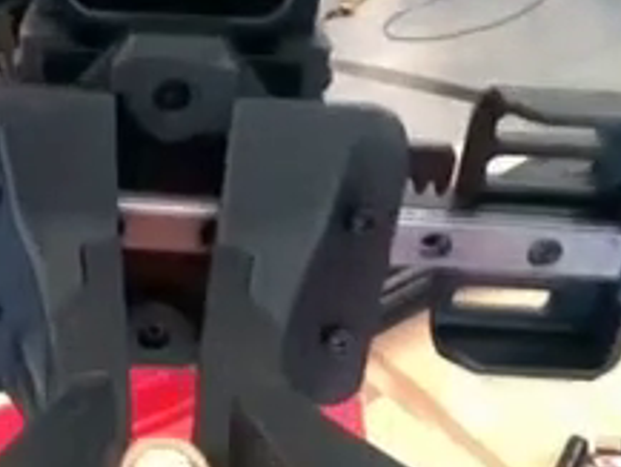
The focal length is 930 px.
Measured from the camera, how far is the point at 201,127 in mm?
171

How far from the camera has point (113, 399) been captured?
0.306 feet

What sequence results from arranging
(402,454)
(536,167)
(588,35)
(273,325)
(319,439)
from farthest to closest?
(588,35)
(402,454)
(536,167)
(273,325)
(319,439)

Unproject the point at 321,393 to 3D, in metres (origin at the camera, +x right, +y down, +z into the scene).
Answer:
(0.001, 0.029, 0.173)

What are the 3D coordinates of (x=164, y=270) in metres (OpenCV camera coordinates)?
(-0.028, 0.007, 0.179)

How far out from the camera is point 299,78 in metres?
0.181

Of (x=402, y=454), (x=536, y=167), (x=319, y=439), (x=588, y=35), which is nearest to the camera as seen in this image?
(x=319, y=439)

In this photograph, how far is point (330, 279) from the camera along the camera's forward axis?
0.534 feet

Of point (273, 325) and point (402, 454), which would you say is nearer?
point (273, 325)

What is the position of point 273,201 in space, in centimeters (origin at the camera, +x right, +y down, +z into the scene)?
(-0.6, -0.5, 15.0)

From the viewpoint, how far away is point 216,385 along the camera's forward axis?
12.4 centimetres

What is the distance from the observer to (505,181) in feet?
0.623

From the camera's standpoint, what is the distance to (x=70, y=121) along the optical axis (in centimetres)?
14.5

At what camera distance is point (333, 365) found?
6.72 inches

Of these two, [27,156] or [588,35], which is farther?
[588,35]

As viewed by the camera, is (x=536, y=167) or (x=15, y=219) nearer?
(x=15, y=219)

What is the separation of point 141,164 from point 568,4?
3.670m

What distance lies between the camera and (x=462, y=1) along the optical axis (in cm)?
400.2

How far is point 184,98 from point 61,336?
61mm

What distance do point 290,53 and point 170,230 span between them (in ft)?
0.134

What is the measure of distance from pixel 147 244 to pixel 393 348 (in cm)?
50.2

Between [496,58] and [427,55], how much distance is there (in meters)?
0.276
